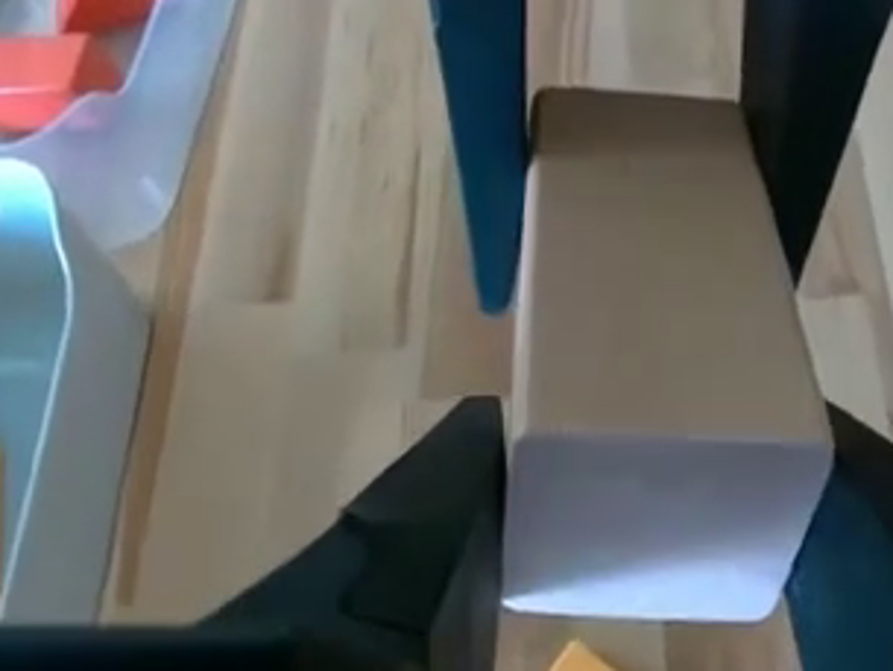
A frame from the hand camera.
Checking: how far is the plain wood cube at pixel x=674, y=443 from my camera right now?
84 millimeters
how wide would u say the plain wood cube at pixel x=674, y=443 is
29 millimeters
